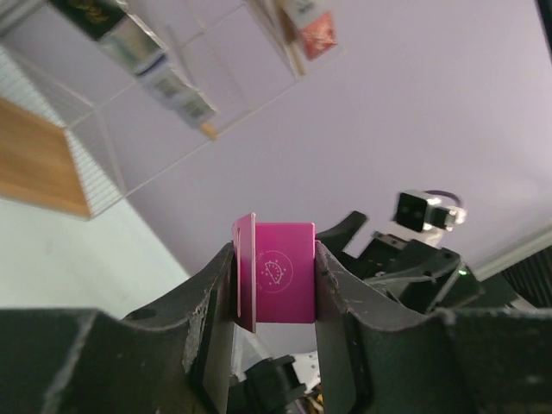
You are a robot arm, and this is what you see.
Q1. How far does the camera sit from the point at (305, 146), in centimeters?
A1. Estimated at 74.6 centimeters.

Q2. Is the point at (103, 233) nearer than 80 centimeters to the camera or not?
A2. Yes

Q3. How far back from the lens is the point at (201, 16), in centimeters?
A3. It's 65.1 centimeters away.

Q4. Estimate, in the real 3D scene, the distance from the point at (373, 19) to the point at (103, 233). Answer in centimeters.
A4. About 65.7 centimeters.

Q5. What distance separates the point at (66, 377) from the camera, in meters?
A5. Looks like 0.034 meters.

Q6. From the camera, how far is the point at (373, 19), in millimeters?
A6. 679 millimeters.

